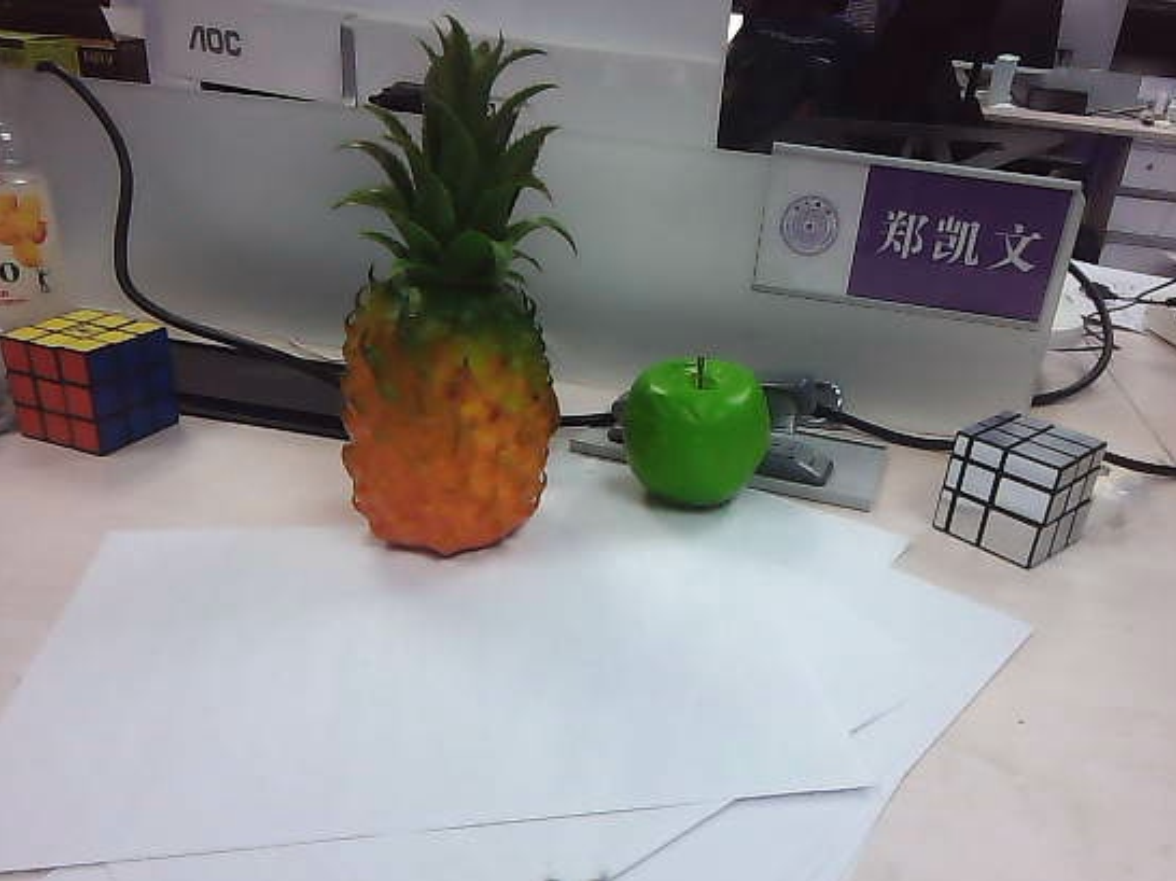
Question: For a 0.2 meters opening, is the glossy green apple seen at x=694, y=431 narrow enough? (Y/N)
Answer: Y

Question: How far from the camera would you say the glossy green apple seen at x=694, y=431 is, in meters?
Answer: The glossy green apple seen at x=694, y=431 sits about 0.493 meters away.

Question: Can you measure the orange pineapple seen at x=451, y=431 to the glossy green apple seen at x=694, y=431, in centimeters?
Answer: I'd say 12.7 centimeters.

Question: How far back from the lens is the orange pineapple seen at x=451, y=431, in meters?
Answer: Approximately 0.427 meters.

